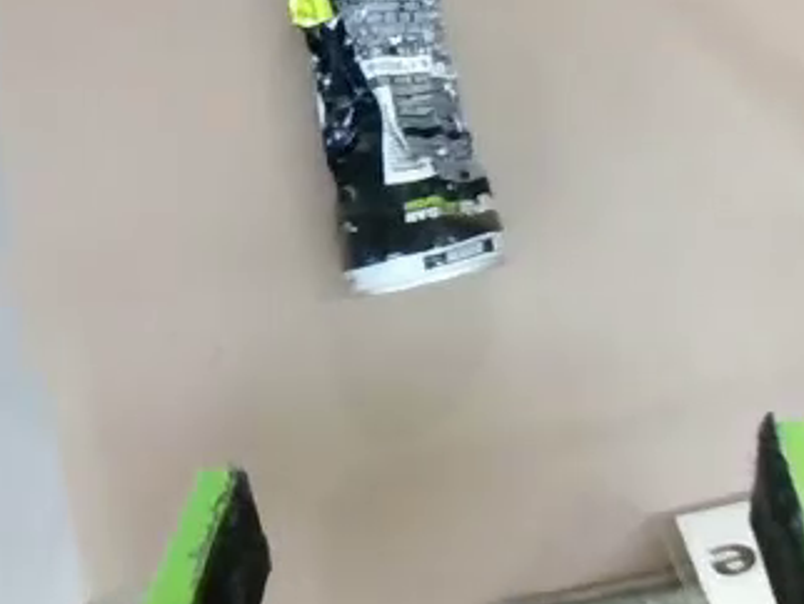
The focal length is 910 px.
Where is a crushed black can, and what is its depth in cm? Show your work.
Pixel: (418, 213)
Edge pixels: (317, 109), (456, 77)
Size in the image = sqrt((456 - 317)**2 + (109 - 77)**2) = 143 px
Physical size ~ 4.8 cm
Depth = focal length * physical size / size in the image = 910 * 4.8 / 143 = 30.5 cm
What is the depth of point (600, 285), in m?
0.322
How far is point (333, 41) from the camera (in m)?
0.294
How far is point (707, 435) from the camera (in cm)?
31.4
